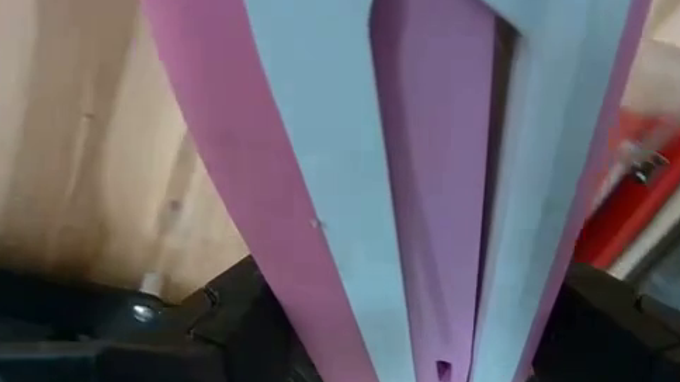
**Question:** Please tell me the depth of the spot at (666, 72) as seen from the camera. Reply in plain English.
**Answer:** The spot at (666, 72) has a depth from the camera of 24.0 cm.

**Question:** Depth comparison between the spot at (436, 242) and the spot at (13, 157): which is farther? Reply in plain English.
**Answer:** Checking the spot at (436, 242) against the spot at (13, 157), the farther from the camera turns out to be the spot at (13, 157).

**Question:** For the log: distance between the spot at (35, 263) and the spot at (587, 239)? Reply in plain English.
**Answer:** The spot at (35, 263) and the spot at (587, 239) are 31.4 cm apart.

**Question:** depth of the spot at (513, 233)
Reply in plain English.
**Answer:** The distance between the lens and the spot at (513, 233) is 6.0 cm.

**Question:** If you stretched a string from the spot at (666, 72) straight to the spot at (13, 157), how long would it be? Reply in plain English.
**Answer:** The spot at (666, 72) and the spot at (13, 157) sit about 34.7 cm from each other.

